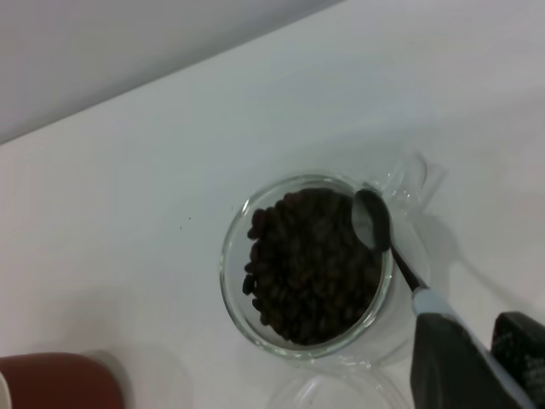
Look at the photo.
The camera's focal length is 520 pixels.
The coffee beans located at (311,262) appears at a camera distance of 9.4 in.
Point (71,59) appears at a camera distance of 16.9 in.
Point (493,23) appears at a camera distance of 11.7 in.
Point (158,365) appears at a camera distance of 13.9 in.
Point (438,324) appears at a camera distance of 4.6 in.
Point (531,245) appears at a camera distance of 10.1 in.
